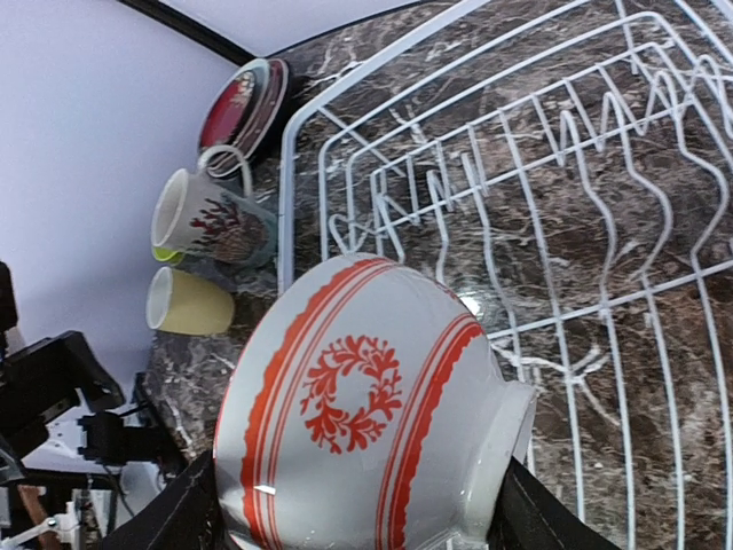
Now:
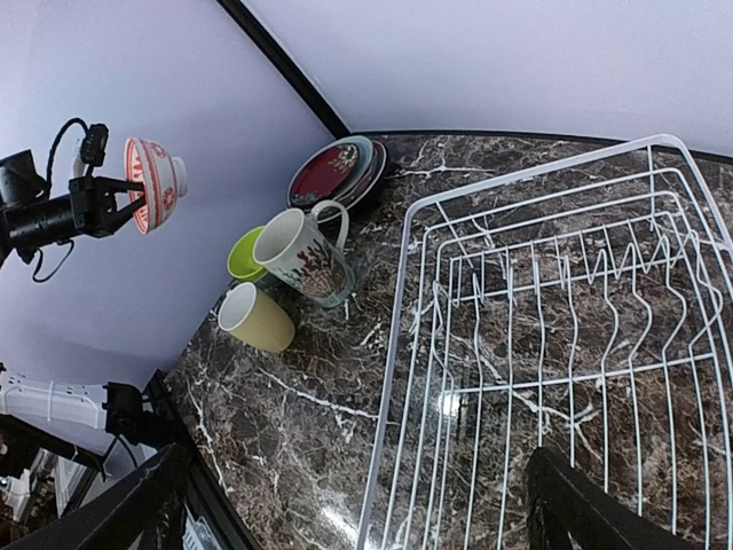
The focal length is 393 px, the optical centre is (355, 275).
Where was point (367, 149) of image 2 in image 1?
[263, 71]
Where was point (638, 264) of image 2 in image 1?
[628, 123]
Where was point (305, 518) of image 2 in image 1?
hidden
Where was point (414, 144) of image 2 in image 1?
[320, 48]
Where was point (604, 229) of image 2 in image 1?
[566, 84]
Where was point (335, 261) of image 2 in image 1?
[244, 214]
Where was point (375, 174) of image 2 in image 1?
[277, 96]
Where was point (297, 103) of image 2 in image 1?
[190, 48]
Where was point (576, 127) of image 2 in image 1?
out of view
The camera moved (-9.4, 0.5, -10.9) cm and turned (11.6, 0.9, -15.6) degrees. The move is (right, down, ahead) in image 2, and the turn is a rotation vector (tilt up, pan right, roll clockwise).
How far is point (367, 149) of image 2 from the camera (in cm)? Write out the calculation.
Match in image 1: (263, 71)
Lens distortion: too large to triangulate
Estimated depth: about 67.9 cm
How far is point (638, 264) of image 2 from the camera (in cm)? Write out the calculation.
Match in image 1: (628, 123)
Lens distortion: too large to triangulate
Estimated depth: about 34.9 cm
